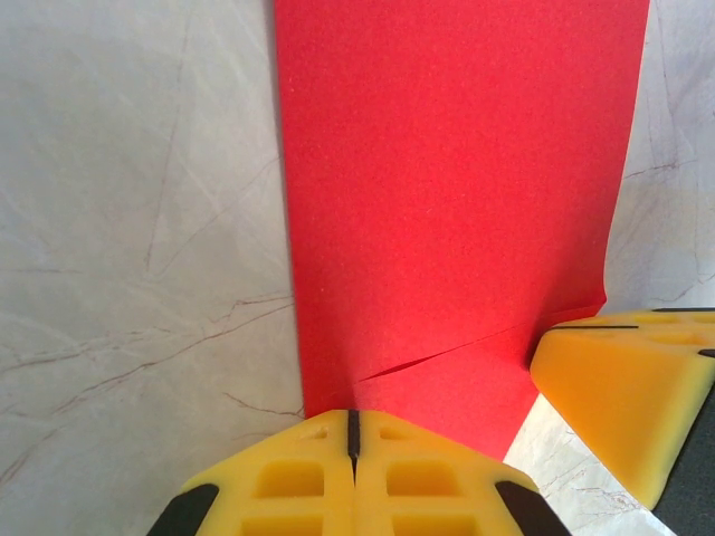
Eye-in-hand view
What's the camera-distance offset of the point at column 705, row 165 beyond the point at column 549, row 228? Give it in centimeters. 3.1 cm
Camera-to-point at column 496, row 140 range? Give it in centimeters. 9.3 cm
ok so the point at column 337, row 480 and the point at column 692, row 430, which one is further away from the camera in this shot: the point at column 692, row 430
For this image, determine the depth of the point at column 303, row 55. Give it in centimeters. 6.8 cm
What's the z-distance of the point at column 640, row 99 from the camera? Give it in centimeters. 11.4 cm
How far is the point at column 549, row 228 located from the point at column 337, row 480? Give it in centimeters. 8.0 cm
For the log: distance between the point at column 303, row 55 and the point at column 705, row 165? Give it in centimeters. 14.2 cm
